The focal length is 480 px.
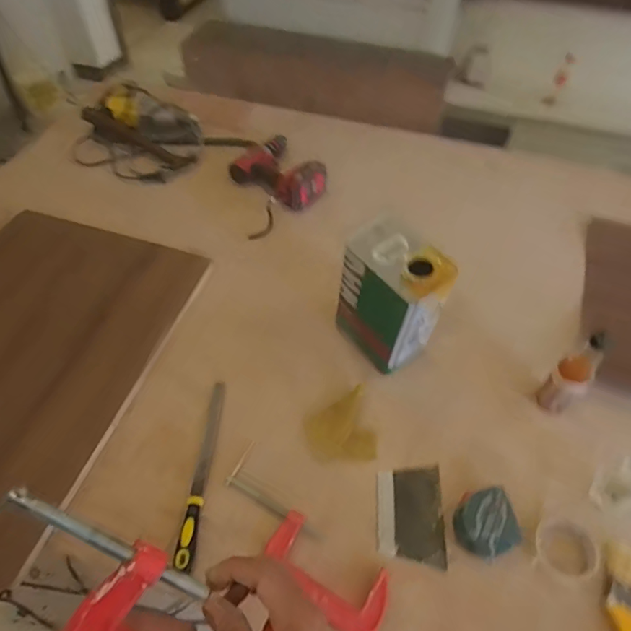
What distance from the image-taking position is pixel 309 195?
110.0cm

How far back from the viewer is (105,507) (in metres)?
0.687

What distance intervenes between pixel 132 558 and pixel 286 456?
0.431m

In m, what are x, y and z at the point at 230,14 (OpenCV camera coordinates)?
(-0.342, -1.214, 1.919)

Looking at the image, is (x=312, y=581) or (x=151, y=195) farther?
(x=151, y=195)

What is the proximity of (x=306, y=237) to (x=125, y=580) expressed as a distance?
756 millimetres

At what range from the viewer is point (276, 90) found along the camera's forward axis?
1.670 metres

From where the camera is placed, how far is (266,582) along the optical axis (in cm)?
35.6

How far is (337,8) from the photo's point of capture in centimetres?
183.6

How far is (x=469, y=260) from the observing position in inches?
36.04

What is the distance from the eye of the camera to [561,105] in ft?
6.041

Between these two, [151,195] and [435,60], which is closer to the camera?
[151,195]

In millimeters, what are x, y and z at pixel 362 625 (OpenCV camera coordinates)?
(61, 405, 622)

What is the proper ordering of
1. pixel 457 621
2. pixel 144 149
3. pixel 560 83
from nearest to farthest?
pixel 457 621
pixel 144 149
pixel 560 83

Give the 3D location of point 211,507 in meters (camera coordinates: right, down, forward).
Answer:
(-0.155, 0.285, 0.708)

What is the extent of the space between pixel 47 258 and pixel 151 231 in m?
0.279

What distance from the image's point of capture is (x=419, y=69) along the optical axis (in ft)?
5.207

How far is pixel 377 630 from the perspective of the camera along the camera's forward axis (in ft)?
2.038

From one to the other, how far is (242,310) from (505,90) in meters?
1.742

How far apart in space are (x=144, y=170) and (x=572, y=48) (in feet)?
5.320

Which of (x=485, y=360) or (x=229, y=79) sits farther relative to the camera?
(x=229, y=79)

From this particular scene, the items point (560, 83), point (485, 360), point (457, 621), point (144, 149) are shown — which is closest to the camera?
point (457, 621)

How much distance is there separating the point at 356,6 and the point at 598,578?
194.2 cm
